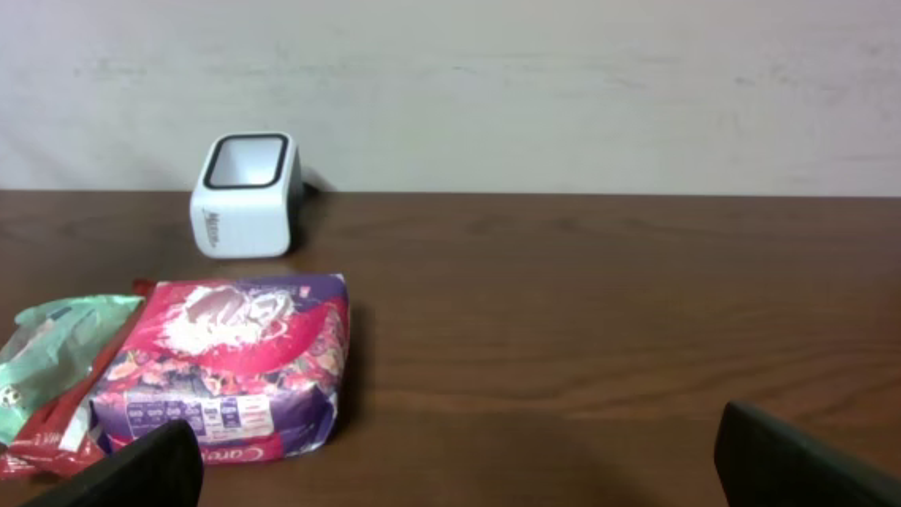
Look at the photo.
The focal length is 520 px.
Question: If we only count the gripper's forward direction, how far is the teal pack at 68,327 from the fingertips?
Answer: About 20.8 centimetres

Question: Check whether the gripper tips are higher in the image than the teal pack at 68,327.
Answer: No

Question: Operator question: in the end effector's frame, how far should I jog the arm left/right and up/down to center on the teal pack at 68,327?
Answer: Left: 24.3 centimetres and down: 9.6 centimetres

